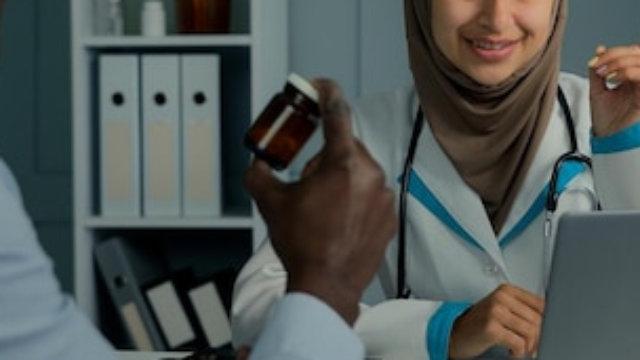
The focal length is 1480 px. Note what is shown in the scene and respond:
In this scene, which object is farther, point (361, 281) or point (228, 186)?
point (228, 186)

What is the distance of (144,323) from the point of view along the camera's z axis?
138 inches

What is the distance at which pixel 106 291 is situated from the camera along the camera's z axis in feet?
11.8

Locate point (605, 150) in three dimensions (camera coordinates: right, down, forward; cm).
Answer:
(41, -4, 215)

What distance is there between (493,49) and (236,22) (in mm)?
1584

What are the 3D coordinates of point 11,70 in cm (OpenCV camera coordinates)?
(-81, -29, 388)

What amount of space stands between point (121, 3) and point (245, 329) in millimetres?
1838

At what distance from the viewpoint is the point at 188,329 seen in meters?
3.52

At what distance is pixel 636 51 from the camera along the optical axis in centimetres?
206

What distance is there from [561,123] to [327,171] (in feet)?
4.19

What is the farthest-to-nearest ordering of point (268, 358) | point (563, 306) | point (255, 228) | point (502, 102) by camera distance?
point (255, 228) → point (502, 102) → point (563, 306) → point (268, 358)

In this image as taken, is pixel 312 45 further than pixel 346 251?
Yes

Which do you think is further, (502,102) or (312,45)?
(312,45)

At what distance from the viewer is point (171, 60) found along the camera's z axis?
3433 millimetres

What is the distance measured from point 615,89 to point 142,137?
157 centimetres

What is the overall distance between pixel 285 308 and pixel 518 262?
1.22 meters

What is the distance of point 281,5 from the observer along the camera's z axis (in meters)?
3.66

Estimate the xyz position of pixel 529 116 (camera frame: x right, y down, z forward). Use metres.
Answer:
(0.33, -0.10, 2.30)

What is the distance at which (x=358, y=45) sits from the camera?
3.76 m

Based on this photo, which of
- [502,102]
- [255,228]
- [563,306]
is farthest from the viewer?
[255,228]

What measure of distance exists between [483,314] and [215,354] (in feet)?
1.08

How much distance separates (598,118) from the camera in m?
2.18

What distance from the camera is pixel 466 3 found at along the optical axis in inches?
89.7
